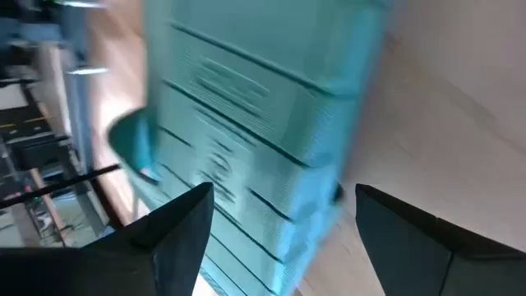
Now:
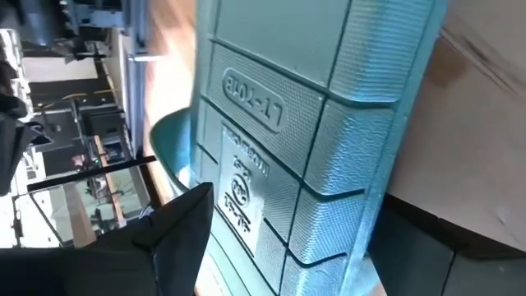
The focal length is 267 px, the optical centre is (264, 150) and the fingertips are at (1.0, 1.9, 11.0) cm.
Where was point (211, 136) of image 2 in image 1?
[181, 121]
